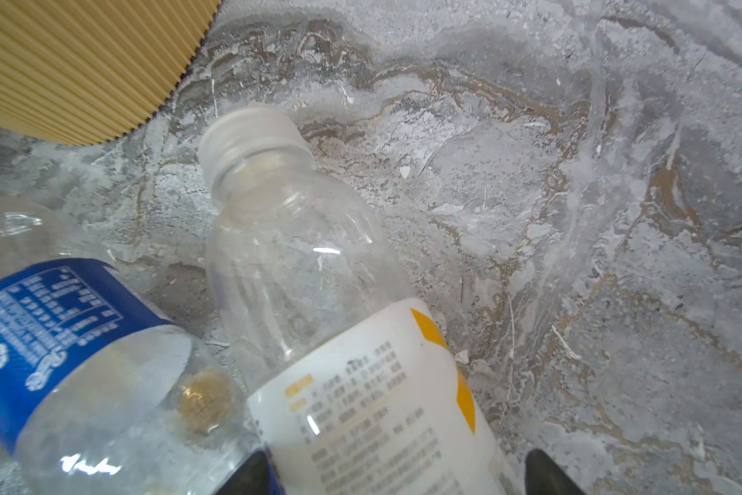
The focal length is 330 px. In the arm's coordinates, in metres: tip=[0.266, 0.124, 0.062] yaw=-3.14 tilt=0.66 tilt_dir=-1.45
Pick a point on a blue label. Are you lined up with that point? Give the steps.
Blue label: at (43, 318)
Where the gripper would land, going straight down: (392, 468)
Gap right in the picture ≈ -0.107 m
Gap up in the picture ≈ 0.040 m
Picture right, in the arm's axes = (cos(yaw), sin(yaw)) = (cos(-3.14), sin(-3.14)) = (-1.000, -0.002)
Picture up, in the arm's axes = (-sin(yaw), cos(yaw)) = (0.002, -1.000)
Move = gap right × picture right + gap up × picture up = -0.107 × (-1.000, -0.002) + 0.040 × (0.002, -1.000) = (0.107, -0.040) m
Target = tip + move = (0.266, 0.124) + (0.107, -0.040) = (0.373, 0.084) m
Length of the move = √(0.107² + (-0.040)²) = 0.114 m
Lined up (within 0.02 m)? 0.114 ≥ 0.02, so no
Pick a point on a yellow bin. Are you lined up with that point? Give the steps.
Yellow bin: at (66, 66)
Where the gripper would land, going straight down: (392, 468)
Gap right in the picture ≈ -0.138 m
Gap up in the picture ≈ 0.140 m
Picture right, in the arm's axes = (cos(yaw), sin(yaw)) = (cos(-3.14), sin(-3.14)) = (-1.000, -0.002)
Picture up, in the arm's axes = (-sin(yaw), cos(yaw)) = (0.002, -1.000)
Move = gap right × picture right + gap up × picture up = -0.138 × (-1.000, -0.002) + 0.140 × (0.002, -1.000) = (0.138, -0.140) m
Target = tip + move = (0.266, 0.124) + (0.138, -0.140) = (0.404, -0.016) m
Length of the move = √(0.138² + (-0.140)²) = 0.197 m
Lined up (within 0.02 m)? 0.197 ≥ 0.02, so no
